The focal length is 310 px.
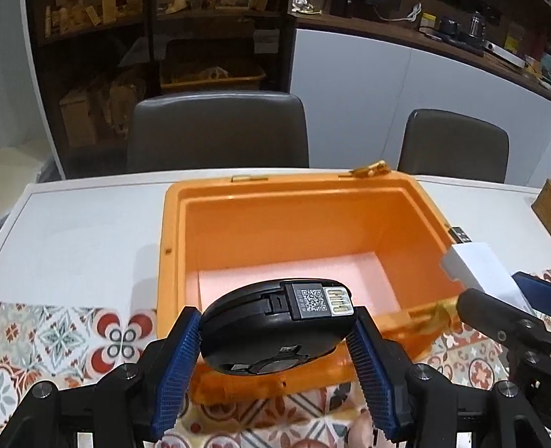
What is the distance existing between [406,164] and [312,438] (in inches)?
22.33

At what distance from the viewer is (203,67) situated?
1.020 metres

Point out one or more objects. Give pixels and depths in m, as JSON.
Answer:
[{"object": "open orange crate", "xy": [425, 225], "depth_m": 0.320}, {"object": "black computer mouse", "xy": [273, 328], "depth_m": 0.088}]

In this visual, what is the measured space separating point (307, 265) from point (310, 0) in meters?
0.923

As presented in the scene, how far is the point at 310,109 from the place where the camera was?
92.9 centimetres

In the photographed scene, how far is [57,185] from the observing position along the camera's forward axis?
520mm

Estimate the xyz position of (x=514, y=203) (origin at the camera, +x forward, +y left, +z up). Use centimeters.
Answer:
(62.3, -62.3, 6.0)

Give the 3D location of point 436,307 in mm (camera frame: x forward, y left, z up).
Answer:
(215, -129, -66)

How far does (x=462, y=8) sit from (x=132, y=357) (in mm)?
1773

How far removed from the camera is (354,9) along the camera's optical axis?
3.195 ft

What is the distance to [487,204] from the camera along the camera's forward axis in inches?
23.56

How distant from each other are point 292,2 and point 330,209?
83.1 centimetres

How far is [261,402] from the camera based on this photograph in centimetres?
29.0

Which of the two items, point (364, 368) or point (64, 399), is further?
point (364, 368)

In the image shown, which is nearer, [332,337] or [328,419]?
[332,337]

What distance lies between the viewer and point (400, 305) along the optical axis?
14.80 inches

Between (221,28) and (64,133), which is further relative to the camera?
(221,28)

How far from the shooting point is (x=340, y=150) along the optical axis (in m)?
1.068
